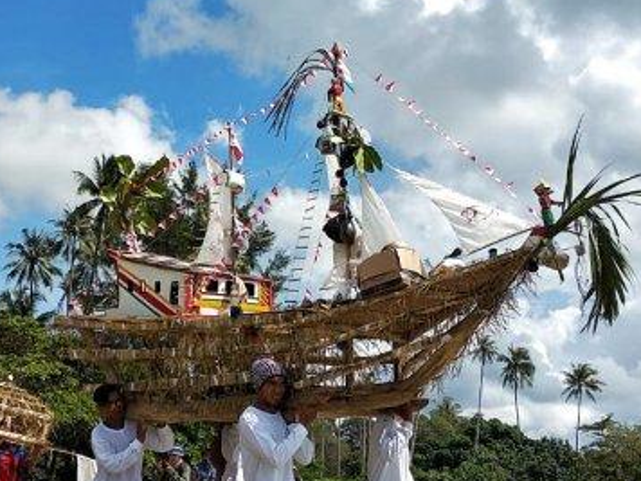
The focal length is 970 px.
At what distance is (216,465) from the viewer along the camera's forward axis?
10.1 m

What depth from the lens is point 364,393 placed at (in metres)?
9.42

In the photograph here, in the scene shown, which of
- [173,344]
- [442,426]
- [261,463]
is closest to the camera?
[261,463]

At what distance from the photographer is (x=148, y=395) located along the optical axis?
1055cm

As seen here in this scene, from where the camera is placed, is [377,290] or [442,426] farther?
[442,426]

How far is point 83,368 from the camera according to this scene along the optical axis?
119ft

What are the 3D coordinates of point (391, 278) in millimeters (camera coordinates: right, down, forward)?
(680, 366, 9570)

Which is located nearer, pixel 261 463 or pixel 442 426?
pixel 261 463

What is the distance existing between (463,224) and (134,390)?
13.1 ft

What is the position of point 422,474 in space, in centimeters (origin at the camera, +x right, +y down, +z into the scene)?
(590, 1376, 5845)

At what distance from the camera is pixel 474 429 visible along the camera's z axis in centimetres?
6958

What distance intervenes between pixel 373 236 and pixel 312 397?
3135 mm

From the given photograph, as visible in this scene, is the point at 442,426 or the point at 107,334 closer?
the point at 107,334

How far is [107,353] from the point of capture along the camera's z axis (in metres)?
10.9

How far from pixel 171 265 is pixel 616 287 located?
5234mm

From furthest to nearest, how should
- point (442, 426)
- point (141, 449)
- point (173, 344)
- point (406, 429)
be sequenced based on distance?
point (442, 426)
point (173, 344)
point (406, 429)
point (141, 449)

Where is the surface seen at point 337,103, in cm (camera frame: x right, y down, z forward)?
(22, -182, 1300)

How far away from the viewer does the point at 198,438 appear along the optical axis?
36.0 meters

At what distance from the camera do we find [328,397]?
9.42 meters

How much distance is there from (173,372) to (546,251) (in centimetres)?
406

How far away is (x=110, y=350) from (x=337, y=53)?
17.2 feet

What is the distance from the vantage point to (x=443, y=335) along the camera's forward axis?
9.58 m

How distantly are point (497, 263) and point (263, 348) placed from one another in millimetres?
2465
